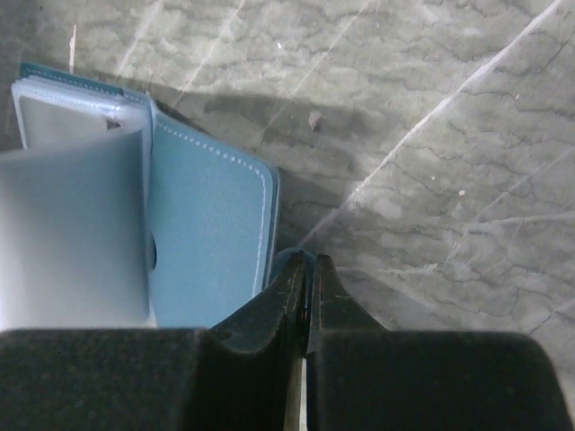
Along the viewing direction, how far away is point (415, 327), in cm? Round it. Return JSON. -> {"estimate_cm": 14}
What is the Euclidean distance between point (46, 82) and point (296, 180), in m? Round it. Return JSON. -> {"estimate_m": 0.12}
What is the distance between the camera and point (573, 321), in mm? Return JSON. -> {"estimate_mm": 117}
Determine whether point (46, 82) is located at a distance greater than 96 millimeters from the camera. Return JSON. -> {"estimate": true}
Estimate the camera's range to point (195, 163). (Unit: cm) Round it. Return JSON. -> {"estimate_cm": 14}
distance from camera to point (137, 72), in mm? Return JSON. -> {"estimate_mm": 167}
